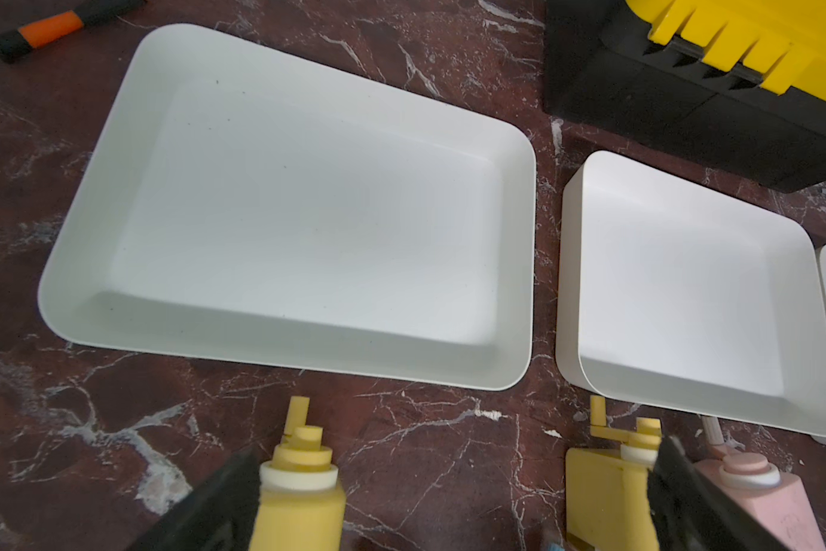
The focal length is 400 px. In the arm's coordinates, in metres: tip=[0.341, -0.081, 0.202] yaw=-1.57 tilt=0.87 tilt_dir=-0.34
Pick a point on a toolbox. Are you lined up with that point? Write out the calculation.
Toolbox: pixel (770, 29)
Going straight down, the gripper lands at: (346, 419)
Offset right in the picture ≈ 0.229 m
Offset up in the picture ≈ 0.223 m
Picture right, in the arm's axes = (cos(yaw), sin(yaw)) = (cos(-1.57), sin(-1.57)) = (0.001, -1.000)
Picture up, in the arm's axes = (-sin(yaw), cos(yaw)) = (1.000, 0.001)
Move = offset right × picture right + offset up × picture up = 0.229 × (0.001, -1.000) + 0.223 × (1.000, 0.001) = (0.223, -0.229) m
Target = tip + move = (0.341, -0.081) + (0.223, -0.229) = (0.564, -0.310) m
Distance to move = √(0.223² + (-0.229)²) = 0.320 m
Lined up (within 0.02 m)? 0.320 ≥ 0.02, so no
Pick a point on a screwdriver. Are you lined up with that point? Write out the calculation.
Screwdriver: pixel (104, 7)
Going straight down, the gripper lands at: (346, 419)
Offset right in the picture ≈ -0.181 m
Offset up in the picture ≈ 0.245 m
Picture right, in the arm's axes = (cos(yaw), sin(yaw)) = (cos(-1.57), sin(-1.57)) = (0.001, -1.000)
Picture up, in the arm's axes = (-sin(yaw), cos(yaw)) = (1.000, 0.001)
Move = offset right × picture right + offset up × picture up = -0.181 × (0.001, -1.000) + 0.245 × (1.000, 0.001) = (0.245, 0.181) m
Target = tip + move = (0.341, -0.081) + (0.245, 0.181) = (0.586, 0.100) m
Distance to move = √(0.245² + 0.181²) = 0.305 m
Lined up (within 0.02 m)? 0.305 ≥ 0.02, so no
